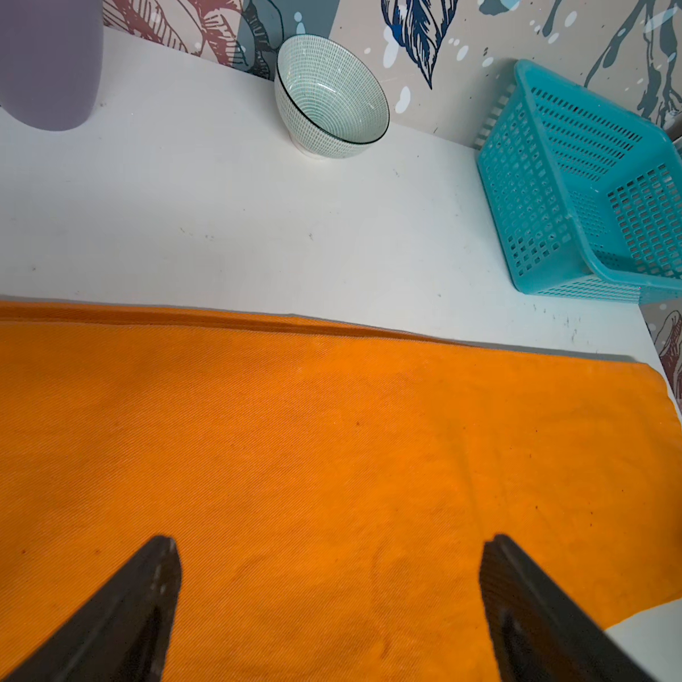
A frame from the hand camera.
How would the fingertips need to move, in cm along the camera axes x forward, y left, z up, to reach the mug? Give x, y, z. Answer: (12.5, 17.5, 19.9)
